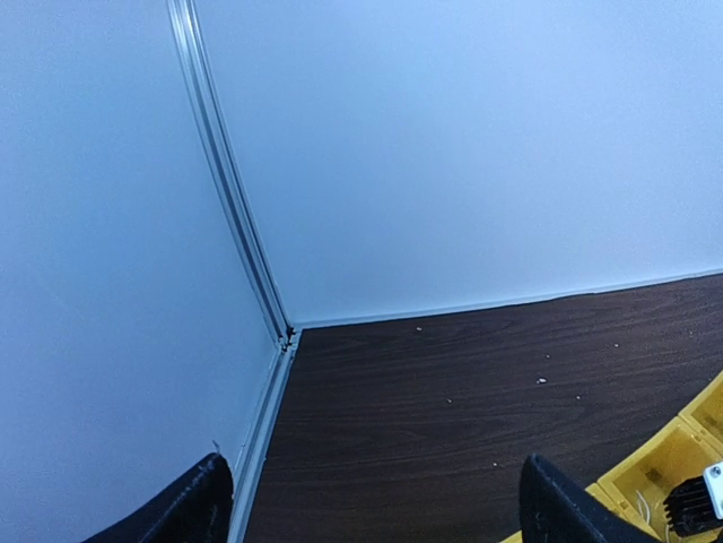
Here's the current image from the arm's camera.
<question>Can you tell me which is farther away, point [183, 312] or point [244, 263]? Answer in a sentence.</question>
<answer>Point [244, 263] is further.</answer>
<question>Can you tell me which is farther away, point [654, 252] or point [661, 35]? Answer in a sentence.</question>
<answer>Point [654, 252] is further.</answer>
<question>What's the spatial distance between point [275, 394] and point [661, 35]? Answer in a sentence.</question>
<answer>They're about 81.7 cm apart.</answer>
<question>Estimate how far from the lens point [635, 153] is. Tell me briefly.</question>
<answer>48.5 cm.</answer>
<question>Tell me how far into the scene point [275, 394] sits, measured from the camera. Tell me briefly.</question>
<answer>53.3 cm or so.</answer>
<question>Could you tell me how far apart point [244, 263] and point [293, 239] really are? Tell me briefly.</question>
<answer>Around 8.8 cm, point to point.</answer>
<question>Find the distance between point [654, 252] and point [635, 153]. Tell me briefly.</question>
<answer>About 19.8 cm, straight-line.</answer>
